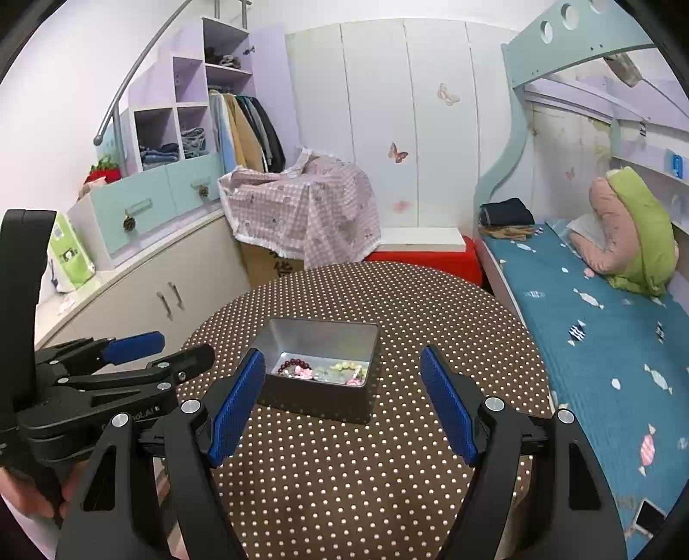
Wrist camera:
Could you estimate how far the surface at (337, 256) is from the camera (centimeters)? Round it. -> 117 centimeters.
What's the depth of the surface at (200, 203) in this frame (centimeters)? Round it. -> 109 centimeters.
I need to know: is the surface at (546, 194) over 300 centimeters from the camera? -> Nope.
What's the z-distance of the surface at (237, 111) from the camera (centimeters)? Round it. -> 114 centimeters.
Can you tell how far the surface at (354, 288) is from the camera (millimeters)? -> 512 millimeters.
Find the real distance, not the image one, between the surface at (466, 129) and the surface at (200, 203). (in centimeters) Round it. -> 156 centimeters.
